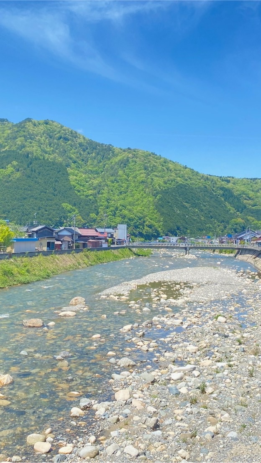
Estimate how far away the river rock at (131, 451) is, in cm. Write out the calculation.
Edges: (124, 447), (138, 455)
Real size ≈ 32.1 cm
Apparent size = √((138 - 124)² + (455 - 447)²) = 16 px
Focal length ≈ 340 px
Distance = focal length × real size / apparent size = 340 × 32.1 / 16 = 682.1 cm
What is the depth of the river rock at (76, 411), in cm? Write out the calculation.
Edges: (70, 412), (83, 412)
Real size ≈ 34.3 cm
Apparent size = 83 - 70 = 13 px
Distance = focal length × real size / apparent size = 340 × 34.3 / 13 = 897.1 cm
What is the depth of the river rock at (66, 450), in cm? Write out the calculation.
Edges: (58, 451), (73, 448)
Real size ≈ 30.9 cm
Apparent size = √((73 - 58)² + (451 - 448)²) = 15 px
Distance = focal length × real size / apparent size = 340 × 30.9 / 15 = 700.4 cm
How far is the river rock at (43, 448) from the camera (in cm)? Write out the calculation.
Edges: (33, 447), (51, 447)
Real size ≈ 37.3 cm
Apparent size = 51 - 33 = 18 px
Distance = focal length × real size / apparent size = 340 × 37.3 / 18 = 704.6 cm
